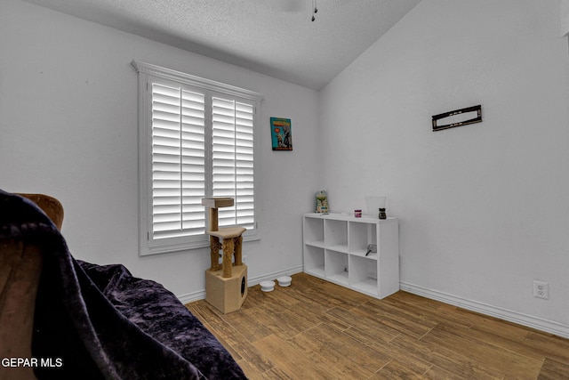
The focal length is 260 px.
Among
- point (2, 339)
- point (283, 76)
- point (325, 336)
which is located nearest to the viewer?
point (2, 339)

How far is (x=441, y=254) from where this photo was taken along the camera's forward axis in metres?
2.51

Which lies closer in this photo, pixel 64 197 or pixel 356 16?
pixel 64 197

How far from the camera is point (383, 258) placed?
2617mm

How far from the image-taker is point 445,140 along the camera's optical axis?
247 centimetres

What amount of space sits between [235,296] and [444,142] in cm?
240

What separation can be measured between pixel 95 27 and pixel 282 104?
6.27 ft

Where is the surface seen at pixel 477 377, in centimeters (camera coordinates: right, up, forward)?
(108, -105, 148)

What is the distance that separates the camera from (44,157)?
74.8 inches

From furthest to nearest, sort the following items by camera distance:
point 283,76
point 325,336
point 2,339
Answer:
1. point 283,76
2. point 325,336
3. point 2,339

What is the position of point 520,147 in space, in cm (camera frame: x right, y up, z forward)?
(184, 33, 205)

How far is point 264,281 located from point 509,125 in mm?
2682

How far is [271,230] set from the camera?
123 inches

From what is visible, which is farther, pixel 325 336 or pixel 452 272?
pixel 452 272

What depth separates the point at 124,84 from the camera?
7.30 ft

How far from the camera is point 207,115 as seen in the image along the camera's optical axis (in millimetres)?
2617

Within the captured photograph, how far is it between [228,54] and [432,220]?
2633mm

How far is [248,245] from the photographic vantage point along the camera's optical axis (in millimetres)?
2939

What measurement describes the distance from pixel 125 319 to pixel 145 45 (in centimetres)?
251

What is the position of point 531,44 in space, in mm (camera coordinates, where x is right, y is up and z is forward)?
(1878, 1103, 2004)

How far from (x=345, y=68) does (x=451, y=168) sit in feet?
5.89

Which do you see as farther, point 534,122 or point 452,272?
point 452,272

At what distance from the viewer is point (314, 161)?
3623mm
